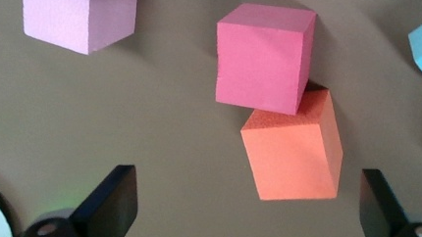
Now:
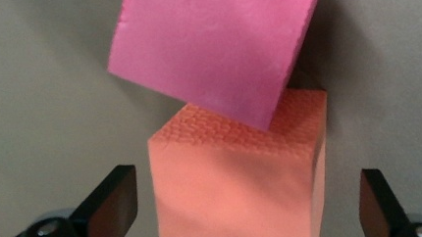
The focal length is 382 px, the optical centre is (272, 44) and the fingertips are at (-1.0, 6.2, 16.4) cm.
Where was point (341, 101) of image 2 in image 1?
[338, 92]
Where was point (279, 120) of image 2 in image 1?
[302, 109]
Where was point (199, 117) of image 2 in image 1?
[262, 115]
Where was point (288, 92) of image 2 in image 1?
[305, 93]
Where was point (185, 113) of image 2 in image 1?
[255, 114]
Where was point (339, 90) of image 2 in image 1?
[335, 86]
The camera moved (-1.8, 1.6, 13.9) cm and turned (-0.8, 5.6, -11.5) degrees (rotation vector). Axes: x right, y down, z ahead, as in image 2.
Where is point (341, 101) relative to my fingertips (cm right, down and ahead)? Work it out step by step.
Same point in image 1: (338, 92)
Lens distortion: small
Corrected for the turn = (338, 92) rotated by (0.8, -5.6, 11.5) degrees = (290, 94)
Parallax in x = 290 - 341 = -51 px
Pixels from centre = 290 - 272 = 18 px
Depth = (focal length * move right - pixels from centre * move ahead) / parallax = (382 * (-1.8) - 18 * 13.9) / (-51) = (-687.6 - 250.2) / (-51) = -937.8 / (-51) = 18.4 cm
Right of the camera = (x - centre x) * depth / focal length = (341 - 272) * 18.4 / 382 = 3.3 cm
Down from the camera = (y - centre y) * depth / focal length = (101 - 44) * 18.4 / 382 = 2.7 cm
From the fingertips = (right, down, depth) - fingertips = (3.3, 2.7, 18.4) - (-1.0, 6.2, 16.4) = (4.3, -3.5, 2.0) cm
Is that point where the fingertips would close? no
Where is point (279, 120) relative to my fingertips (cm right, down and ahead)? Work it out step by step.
Same point in image 1: (302, 109)
Lens distortion: small
Corrected for the turn = (302, 109) rotated by (0.8, -5.6, 11.5) degrees = (252, 104)
Parallax in x = 252 - 279 = -27 px
Pixels from centre = 252 - 272 = -20 px
Depth = (focal length * move right - pixels from centre * move ahead) / parallax = (382 * (-1.8) - (-20) * 13.9) / (-27) = (-687.6 - (-278)) / (-27) = -409.6 / (-27) = 15.2 cm
Right of the camera = (x - centre x) * depth / focal length = (279 - 272) * 15.2 / 382 = 0.3 cm
Down from the camera = (y - centre y) * depth / focal length = (120 - 44) * 15.2 / 382 = 3.0 cm
From the fingertips = (right, down, depth) - fingertips = (0.3, 3.0, 15.2) - (-1.0, 6.2, 16.4) = (1.3, -3.2, -1.2) cm
Is that point where the fingertips would close? no
